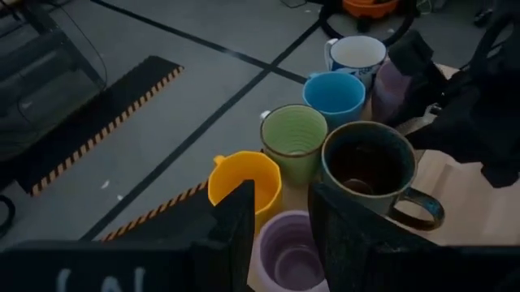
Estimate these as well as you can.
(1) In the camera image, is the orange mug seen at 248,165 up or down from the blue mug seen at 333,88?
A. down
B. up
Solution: A
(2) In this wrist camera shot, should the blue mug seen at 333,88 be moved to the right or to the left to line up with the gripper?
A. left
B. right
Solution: A
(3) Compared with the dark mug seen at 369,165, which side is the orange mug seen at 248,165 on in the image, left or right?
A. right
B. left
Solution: B
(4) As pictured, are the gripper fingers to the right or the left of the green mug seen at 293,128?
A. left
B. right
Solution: A
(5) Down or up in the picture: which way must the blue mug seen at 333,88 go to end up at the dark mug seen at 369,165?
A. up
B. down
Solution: B
